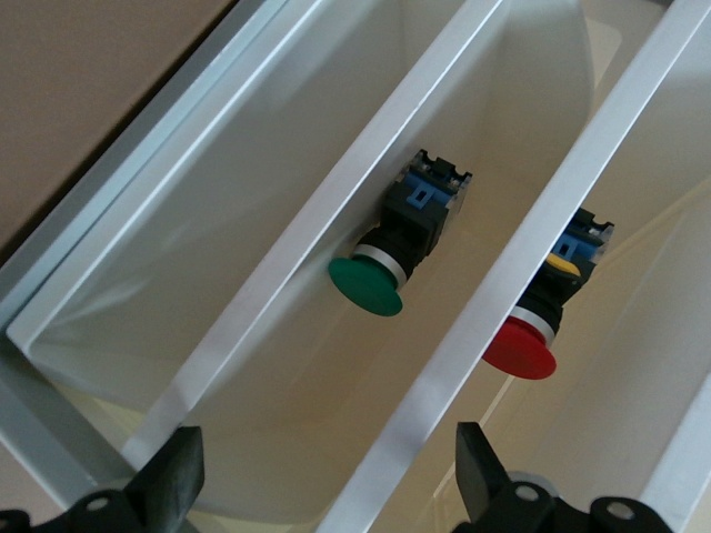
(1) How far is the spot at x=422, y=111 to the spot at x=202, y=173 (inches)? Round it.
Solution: around 4in
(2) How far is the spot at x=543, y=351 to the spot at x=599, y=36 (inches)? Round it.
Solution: around 6in
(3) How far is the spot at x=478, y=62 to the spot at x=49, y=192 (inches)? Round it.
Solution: around 7in
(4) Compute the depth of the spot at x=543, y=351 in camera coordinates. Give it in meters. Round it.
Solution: around 0.17m
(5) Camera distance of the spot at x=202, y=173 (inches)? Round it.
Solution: around 7in
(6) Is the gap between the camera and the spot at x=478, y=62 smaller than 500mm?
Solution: yep
